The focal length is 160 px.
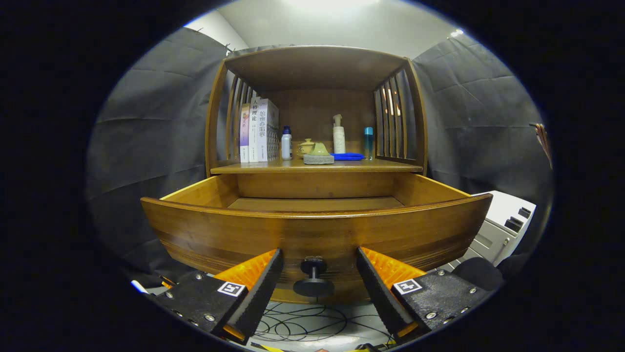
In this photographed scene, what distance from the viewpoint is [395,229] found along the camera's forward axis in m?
0.140

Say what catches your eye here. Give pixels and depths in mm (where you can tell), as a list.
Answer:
- drawer (318,234): 140 mm
- dark round knob (313,278)
- wooden cabinet (315,63): 366 mm
- slim blue bottle (368,142): 569 mm
- white pump bottle (339,134): 566 mm
- counter (390,167): 332 mm

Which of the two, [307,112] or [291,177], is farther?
[307,112]

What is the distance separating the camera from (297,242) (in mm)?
143

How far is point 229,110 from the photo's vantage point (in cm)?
38.2

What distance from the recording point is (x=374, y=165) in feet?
1.162

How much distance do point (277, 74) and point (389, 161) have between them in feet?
1.733

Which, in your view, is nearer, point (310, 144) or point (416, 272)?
point (416, 272)

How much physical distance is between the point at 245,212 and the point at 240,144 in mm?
437

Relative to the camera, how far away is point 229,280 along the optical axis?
0.076m

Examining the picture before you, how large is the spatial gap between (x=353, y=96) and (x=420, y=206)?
0.661 metres

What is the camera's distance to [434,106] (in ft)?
2.747

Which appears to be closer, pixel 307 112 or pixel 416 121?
pixel 416 121

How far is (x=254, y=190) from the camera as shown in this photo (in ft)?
1.464

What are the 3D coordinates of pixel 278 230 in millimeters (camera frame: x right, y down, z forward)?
(-36, 51, 140)

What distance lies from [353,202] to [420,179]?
0.190m

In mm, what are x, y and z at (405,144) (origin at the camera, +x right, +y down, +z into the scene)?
(261, -127, 411)

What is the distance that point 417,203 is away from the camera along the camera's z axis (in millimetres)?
319
